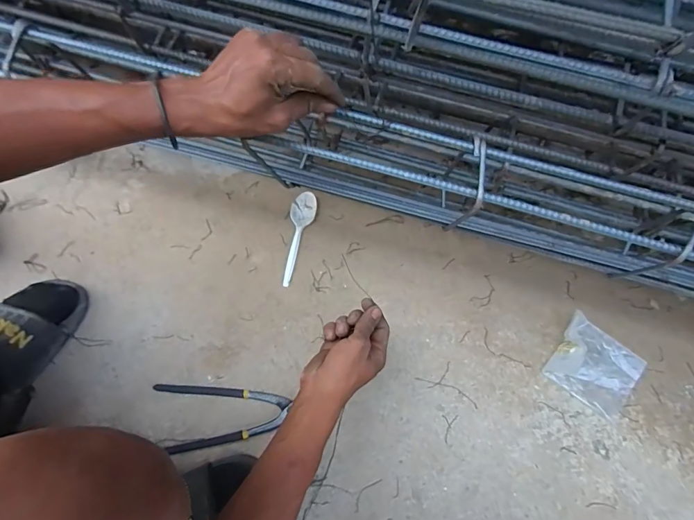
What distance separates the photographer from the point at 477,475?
0.532 metres

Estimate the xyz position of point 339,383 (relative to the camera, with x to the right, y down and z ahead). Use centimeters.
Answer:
(-0.8, 13.0, 43.2)

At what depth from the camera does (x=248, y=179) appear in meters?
0.690

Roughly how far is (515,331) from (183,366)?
0.478 m

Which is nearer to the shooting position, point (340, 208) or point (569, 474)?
point (569, 474)

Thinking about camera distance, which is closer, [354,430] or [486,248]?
[354,430]

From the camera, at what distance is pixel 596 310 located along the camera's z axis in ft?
2.025

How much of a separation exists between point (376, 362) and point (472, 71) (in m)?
0.320

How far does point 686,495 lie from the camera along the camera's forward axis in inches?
20.82

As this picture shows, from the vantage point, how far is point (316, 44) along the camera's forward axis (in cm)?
41.7

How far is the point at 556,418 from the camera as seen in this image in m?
0.559

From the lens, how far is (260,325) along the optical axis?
598mm

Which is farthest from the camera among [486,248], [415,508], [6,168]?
[486,248]

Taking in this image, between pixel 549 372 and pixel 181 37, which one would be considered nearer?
pixel 181 37

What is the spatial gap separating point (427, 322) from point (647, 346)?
326 millimetres

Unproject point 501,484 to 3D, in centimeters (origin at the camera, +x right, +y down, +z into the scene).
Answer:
(19.9, 29.0, 52.9)

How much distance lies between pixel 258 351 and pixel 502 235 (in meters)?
0.363

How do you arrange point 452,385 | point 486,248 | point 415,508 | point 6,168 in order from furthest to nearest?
point 486,248, point 452,385, point 415,508, point 6,168

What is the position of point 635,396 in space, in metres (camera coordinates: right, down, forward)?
(0.402, 0.190, 0.572)

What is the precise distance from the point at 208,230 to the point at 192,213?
1.60 inches

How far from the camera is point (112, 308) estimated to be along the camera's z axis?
0.598 m

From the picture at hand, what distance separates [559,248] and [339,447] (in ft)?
1.223

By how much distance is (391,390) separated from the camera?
567 millimetres
